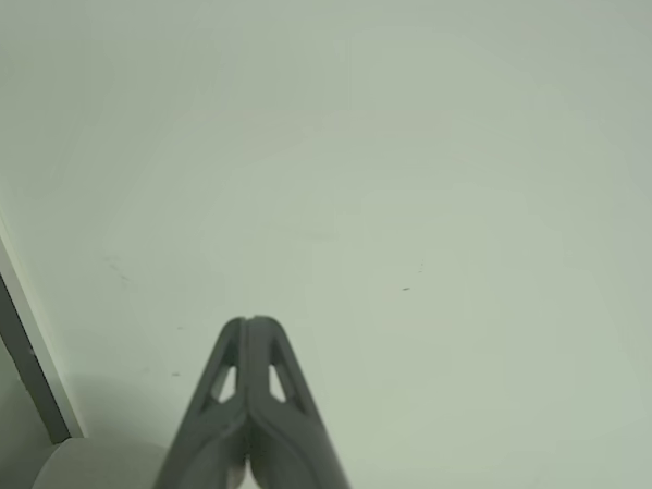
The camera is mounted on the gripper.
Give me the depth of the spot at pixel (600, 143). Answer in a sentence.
The range from the camera to the spot at pixel (600, 143) is 63.1 centimeters.

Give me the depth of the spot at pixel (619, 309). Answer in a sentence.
The range from the camera to the spot at pixel (619, 309) is 72.1 centimeters.

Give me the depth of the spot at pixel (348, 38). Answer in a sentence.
The range from the camera to the spot at pixel (348, 38) is 57.1 centimeters.

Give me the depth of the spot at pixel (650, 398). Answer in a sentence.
The range from the camera to the spot at pixel (650, 398) is 76.7 centimeters.

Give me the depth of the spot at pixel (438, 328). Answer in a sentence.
The range from the camera to the spot at pixel (438, 328) is 73.1 centimeters.

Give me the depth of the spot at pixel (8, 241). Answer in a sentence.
The range from the camera to the spot at pixel (8, 241) is 62.8 centimeters.

